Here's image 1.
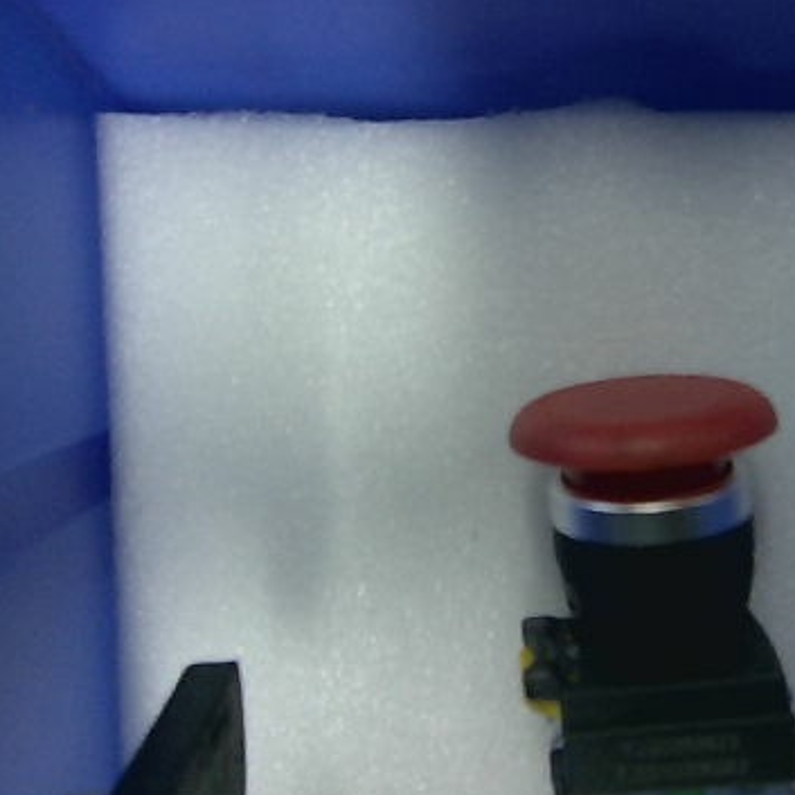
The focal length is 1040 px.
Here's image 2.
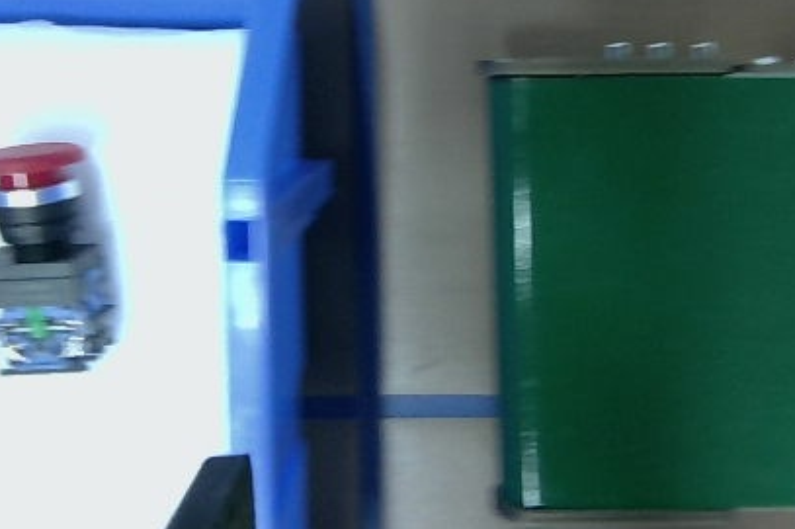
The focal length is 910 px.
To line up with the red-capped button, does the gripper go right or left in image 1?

right

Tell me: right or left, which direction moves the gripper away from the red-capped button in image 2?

right

